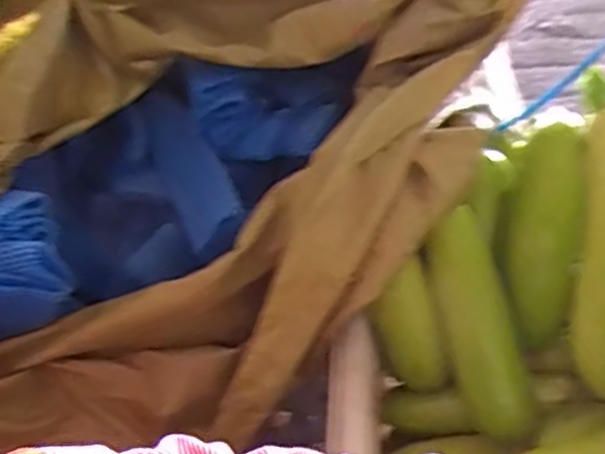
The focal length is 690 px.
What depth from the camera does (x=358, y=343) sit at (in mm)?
535

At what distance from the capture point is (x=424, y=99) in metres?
0.514

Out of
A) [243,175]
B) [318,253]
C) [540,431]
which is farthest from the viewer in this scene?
[243,175]

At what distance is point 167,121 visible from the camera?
1.971 feet

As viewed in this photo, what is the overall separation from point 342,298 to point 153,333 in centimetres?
14.5

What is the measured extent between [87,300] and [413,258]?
0.832 feet

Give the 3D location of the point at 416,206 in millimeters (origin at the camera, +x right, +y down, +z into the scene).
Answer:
(82, -13, 501)

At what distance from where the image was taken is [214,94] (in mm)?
586

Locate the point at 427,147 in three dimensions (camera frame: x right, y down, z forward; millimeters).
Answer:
(88, -54, 496)

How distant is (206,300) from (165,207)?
5.33 inches

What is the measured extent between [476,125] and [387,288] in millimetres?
135

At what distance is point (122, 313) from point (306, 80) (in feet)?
0.788

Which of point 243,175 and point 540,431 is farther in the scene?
point 243,175

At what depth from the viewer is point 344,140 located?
19.91 inches

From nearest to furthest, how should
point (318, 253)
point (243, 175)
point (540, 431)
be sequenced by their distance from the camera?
point (318, 253) < point (540, 431) < point (243, 175)

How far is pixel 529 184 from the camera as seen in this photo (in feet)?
1.832

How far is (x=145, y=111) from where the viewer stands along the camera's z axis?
605 millimetres

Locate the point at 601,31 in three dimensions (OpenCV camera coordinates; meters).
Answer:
(0.802, -0.514, 1.926)

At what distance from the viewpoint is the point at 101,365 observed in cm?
52.3

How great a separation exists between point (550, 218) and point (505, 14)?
158 mm

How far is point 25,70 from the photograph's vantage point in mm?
552
